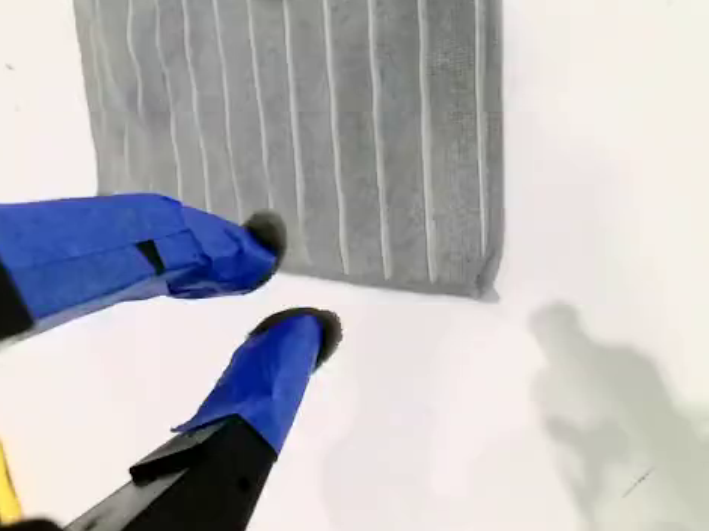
I want to know how far the surface at 451,451 is from the camera. Round it.
11 in

What's the range from the camera to the surface at 658,524? Round it.
9 in

Distance from camera to the surface at 577,178: does it exceed 20 in?
No

how far is the surface at 658,524 from the surface at 620,224 in real life
Round it.
4 in

The surface at 614,311 — depth? Round it.
9 in

